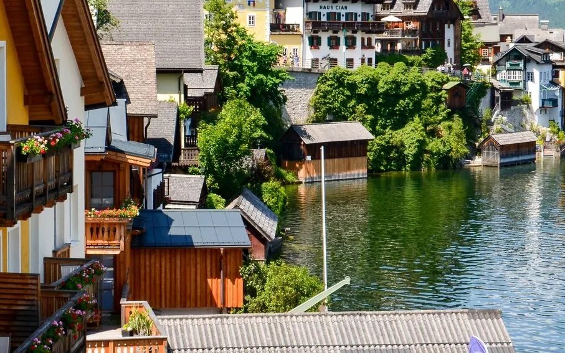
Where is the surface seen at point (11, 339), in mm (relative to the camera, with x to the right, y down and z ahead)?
(-3578, 2156, 16302)

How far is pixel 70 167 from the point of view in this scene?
57.9 ft

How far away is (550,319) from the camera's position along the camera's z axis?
5175 centimetres

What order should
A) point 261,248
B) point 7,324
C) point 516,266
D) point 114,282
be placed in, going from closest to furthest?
1. point 7,324
2. point 114,282
3. point 261,248
4. point 516,266

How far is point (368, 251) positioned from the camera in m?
64.2

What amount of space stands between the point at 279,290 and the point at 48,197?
86.4 feet

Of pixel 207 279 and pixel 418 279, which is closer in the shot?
pixel 207 279

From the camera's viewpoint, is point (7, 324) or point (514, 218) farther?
point (514, 218)

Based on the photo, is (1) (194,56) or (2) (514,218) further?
(2) (514,218)

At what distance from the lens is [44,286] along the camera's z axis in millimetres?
17774

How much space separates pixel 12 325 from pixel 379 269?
1749 inches

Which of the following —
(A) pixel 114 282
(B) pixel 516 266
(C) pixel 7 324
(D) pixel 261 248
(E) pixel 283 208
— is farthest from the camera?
(E) pixel 283 208

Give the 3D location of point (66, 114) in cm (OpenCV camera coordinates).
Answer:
(-348, -100, 1978)

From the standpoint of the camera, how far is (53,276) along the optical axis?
20500 millimetres

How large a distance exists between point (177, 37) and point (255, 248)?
1948 centimetres

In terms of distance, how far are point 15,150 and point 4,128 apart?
2862mm

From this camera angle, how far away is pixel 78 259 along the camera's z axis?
20.3 metres

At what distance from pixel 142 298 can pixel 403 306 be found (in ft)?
56.5

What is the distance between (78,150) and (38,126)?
21.7ft

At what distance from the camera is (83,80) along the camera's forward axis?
2495 centimetres

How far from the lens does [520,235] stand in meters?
71.6

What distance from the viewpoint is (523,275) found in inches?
2369

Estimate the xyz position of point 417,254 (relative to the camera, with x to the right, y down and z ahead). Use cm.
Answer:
(693, 400, 6432)
